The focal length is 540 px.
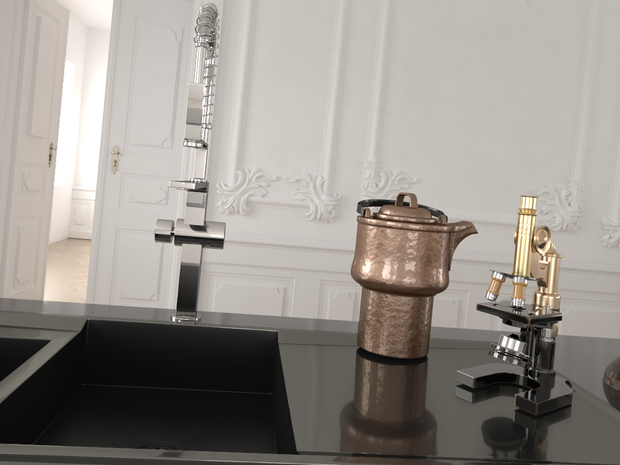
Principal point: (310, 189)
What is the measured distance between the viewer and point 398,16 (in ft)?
11.4

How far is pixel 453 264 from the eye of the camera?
353 cm

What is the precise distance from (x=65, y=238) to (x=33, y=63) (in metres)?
4.86

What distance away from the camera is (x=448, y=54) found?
11.6 ft

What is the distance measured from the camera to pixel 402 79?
3491mm

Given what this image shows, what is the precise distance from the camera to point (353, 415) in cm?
68

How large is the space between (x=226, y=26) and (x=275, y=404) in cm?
287

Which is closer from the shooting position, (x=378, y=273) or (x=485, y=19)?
(x=378, y=273)

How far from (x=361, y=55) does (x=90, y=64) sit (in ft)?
20.3

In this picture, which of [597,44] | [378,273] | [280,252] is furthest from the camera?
[597,44]

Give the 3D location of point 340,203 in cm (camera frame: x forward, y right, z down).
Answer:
(346, 20, 9)

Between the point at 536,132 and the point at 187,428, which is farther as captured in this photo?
the point at 536,132

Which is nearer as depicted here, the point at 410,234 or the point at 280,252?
the point at 410,234

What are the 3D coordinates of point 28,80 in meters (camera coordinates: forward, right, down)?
(3.86, -2.03, -0.79)

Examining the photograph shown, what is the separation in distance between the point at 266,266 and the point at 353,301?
61 centimetres

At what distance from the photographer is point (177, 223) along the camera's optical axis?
1011mm

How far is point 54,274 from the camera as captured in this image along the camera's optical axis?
5.51m

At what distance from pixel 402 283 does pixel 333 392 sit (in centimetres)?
22

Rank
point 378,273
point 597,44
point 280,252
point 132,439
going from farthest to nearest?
point 597,44 → point 280,252 → point 378,273 → point 132,439

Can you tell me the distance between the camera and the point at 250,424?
0.86 m

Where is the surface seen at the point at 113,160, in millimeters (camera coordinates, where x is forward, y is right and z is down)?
(3831, -1406, -207)

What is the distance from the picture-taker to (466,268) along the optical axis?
11.6 ft

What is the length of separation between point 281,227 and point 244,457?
9.50 feet
